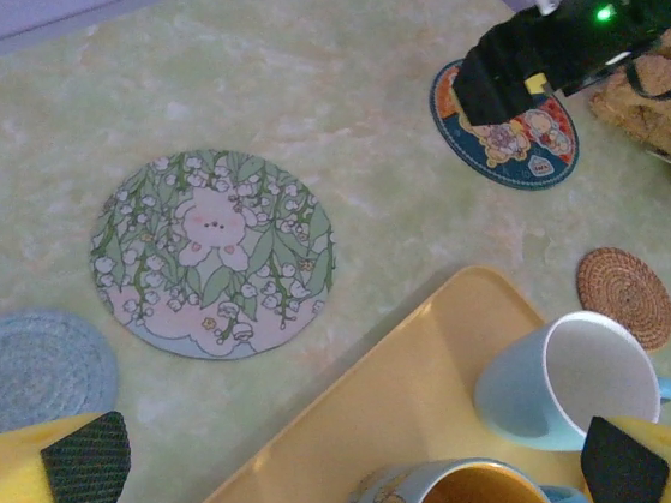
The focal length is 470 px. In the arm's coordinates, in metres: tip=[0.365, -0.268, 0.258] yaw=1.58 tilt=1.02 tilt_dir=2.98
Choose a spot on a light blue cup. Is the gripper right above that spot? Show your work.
Light blue cup: pixel (581, 369)
Spot straight below the gripper: (256, 475)
Gap right in the image ≈ 0.216 m
Gap up in the image ≈ 0.072 m
Image right, in the arm's axes = (cos(yaw), sin(yaw)) = (cos(1.58), sin(1.58)) = (-0.009, 1.000)
Image up, in the arm's axes = (-sin(yaw), cos(yaw)) = (-1.000, -0.009)
Move = gap right × image right + gap up × image up = 0.216 × (-0.009, 1.000) + 0.072 × (-1.000, -0.009) = (-0.074, 0.215) m
Goal = tip + move = (0.365, -0.268) + (-0.074, 0.215) = (0.291, -0.053) m
Distance to move = √((-0.074)² + 0.215²) = 0.227 m
Lined up (within 0.02 m)? 0.227 ≥ 0.02, so no
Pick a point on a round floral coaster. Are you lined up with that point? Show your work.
Round floral coaster: pixel (213, 244)
Spot straight below the gripper: (256, 475)
Gap right in the image ≈ -0.051 m
Gap up in the image ≈ 0.160 m
Image right, in the arm's axes = (cos(yaw), sin(yaw)) = (cos(1.58), sin(1.58)) = (-0.009, 1.000)
Image up, in the arm's axes = (-sin(yaw), cos(yaw)) = (-1.000, -0.009)
Move = gap right × image right + gap up × image up = -0.051 × (-0.009, 1.000) + 0.160 × (-1.000, -0.009) = (-0.160, -0.052) m
Goal = tip + move = (0.365, -0.268) + (-0.160, -0.052) = (0.205, -0.320) m
Distance to move = √((-0.160)² + (-0.052)²) = 0.168 m
Lined up (within 0.02 m)? 0.168 ≥ 0.02, so no
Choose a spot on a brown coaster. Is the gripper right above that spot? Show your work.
Brown coaster: pixel (618, 286)
Spot straight below the gripper: (256, 475)
Gap right in the image ≈ 0.330 m
Gap up in the image ≈ 0.178 m
Image right, in the arm's axes = (cos(yaw), sin(yaw)) = (cos(1.58), sin(1.58)) = (-0.009, 1.000)
Image up, in the arm's axes = (-sin(yaw), cos(yaw)) = (-1.000, -0.009)
Move = gap right × image right + gap up × image up = 0.330 × (-0.009, 1.000) + 0.178 × (-1.000, -0.009) = (-0.181, 0.328) m
Goal = tip + move = (0.365, -0.268) + (-0.181, 0.328) = (0.184, 0.060) m
Distance to move = √((-0.181)² + 0.328²) = 0.375 m
Lined up (within 0.02 m)? 0.375 ≥ 0.02, so no
